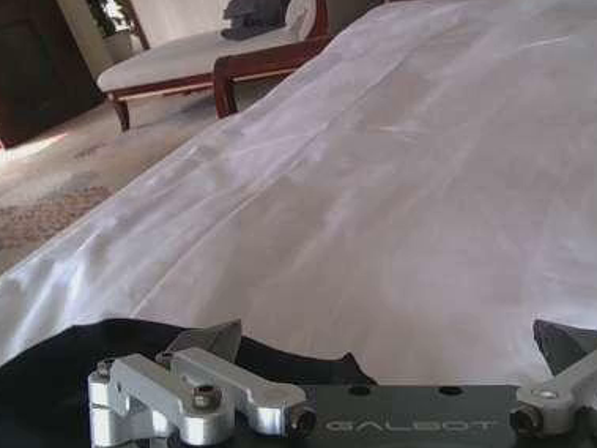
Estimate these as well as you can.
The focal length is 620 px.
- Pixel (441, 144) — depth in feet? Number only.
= 2.1
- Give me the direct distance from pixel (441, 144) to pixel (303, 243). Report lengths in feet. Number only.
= 0.7
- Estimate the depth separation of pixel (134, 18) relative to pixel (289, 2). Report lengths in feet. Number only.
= 3.7
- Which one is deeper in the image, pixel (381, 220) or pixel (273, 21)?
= pixel (273, 21)
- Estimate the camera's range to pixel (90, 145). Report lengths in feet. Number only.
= 12.9
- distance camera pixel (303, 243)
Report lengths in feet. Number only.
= 1.8
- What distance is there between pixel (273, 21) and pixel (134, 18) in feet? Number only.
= 5.1
